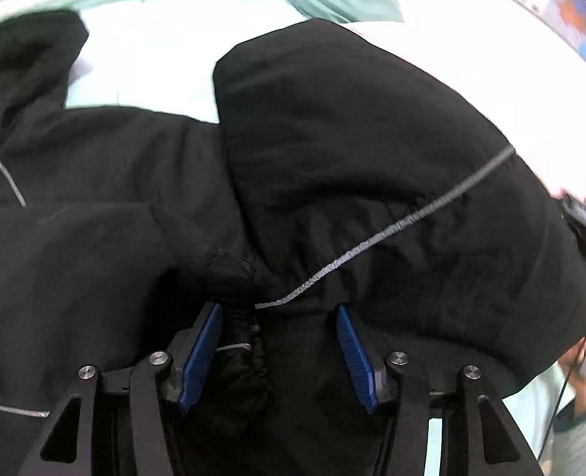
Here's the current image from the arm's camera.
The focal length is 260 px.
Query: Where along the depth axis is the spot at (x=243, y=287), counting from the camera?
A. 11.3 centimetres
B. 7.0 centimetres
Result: A
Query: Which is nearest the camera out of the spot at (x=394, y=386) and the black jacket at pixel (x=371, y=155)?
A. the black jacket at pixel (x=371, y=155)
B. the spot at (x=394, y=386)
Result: B
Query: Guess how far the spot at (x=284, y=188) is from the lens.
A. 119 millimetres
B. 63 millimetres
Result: A
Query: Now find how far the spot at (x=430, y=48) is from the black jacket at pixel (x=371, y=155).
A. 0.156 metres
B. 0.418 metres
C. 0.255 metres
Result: B
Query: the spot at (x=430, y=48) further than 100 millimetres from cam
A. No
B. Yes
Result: B
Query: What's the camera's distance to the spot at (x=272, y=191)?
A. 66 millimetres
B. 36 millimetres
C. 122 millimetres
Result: C
